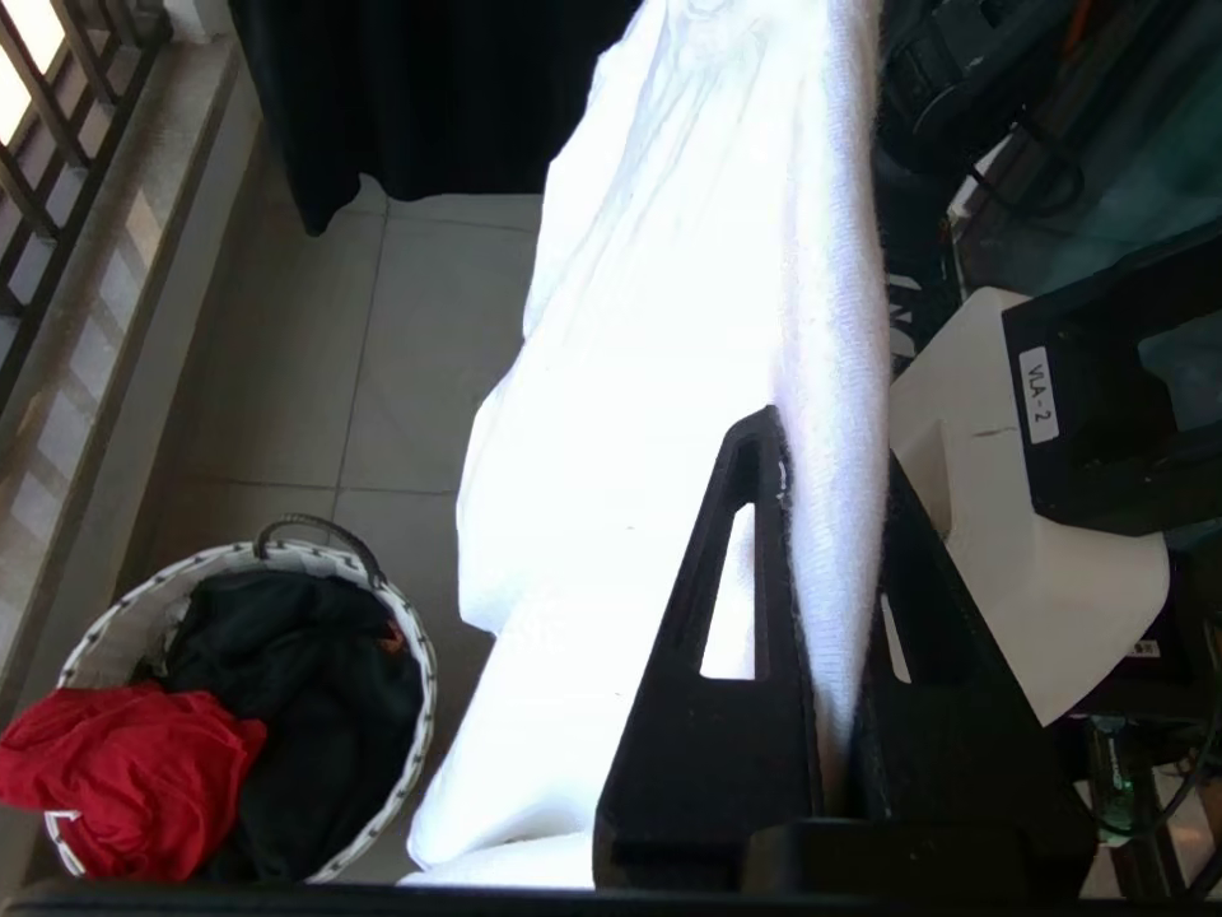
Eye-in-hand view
[request] The fabric seen at (130,759) and the small white sticker seen at (1035,361): distance?
(A) 909 millimetres
(B) 495 millimetres
[reply] (A) 909 millimetres
[request] Which of the laundry basket seen at (130,634) or the small white sticker seen at (1035,361) is the shorter distance from the camera?
(A) the laundry basket
(B) the small white sticker
[reply] (B) the small white sticker
[request] What distance separates the fabric seen at (130,759) from the camera?
(A) 441 millimetres
(B) 243 millimetres
(C) 799 millimetres
[reply] (C) 799 millimetres
